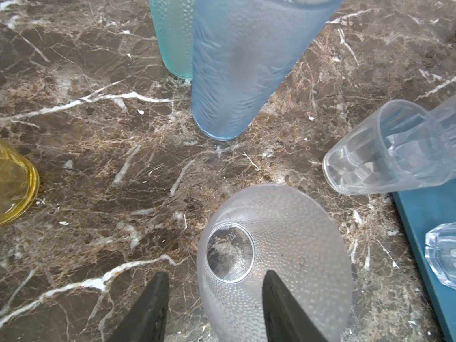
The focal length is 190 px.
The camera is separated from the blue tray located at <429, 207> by 9 inches.
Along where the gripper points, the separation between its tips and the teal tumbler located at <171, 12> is 5 inches.
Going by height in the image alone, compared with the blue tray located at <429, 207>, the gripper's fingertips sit lower.
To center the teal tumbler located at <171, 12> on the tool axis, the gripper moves 1 inch to the left and 5 inches up.
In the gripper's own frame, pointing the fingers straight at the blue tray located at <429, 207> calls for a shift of 10 inches to the right and 2 inches down.
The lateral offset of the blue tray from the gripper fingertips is 10 inches to the right.
